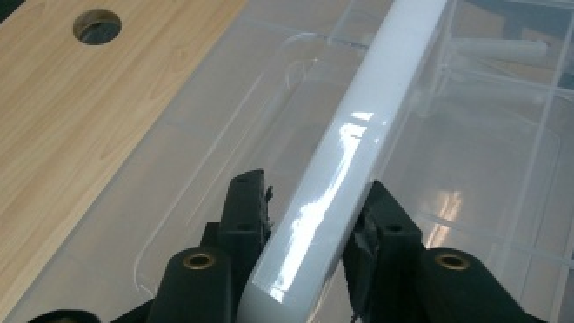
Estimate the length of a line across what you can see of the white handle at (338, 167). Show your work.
Physical size ≈ 1.5 cm
Edges: (312, 157), (368, 180)
Size in the image = √((368 - 312)² + (180 - 157)²) = 61 px
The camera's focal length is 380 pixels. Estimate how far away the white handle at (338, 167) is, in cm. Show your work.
Distance = focal length × physical size / size in the image = 380 × 1.5 / 61 = 9.3 cm
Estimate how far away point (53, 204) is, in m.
0.322
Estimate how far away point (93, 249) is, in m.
0.311
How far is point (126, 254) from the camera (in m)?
0.312
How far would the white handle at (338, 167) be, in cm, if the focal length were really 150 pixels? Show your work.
Distance = focal length × physical size / size in the image = 150 × 1.5 / 61 = 3.7 cm
